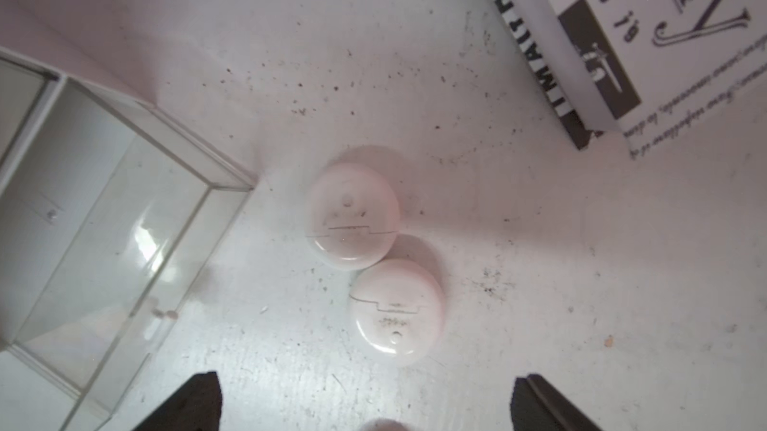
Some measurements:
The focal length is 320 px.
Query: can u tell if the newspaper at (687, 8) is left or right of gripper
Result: right
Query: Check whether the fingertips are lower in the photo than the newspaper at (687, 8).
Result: yes
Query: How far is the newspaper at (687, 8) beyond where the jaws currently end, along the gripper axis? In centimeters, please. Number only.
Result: 7.5
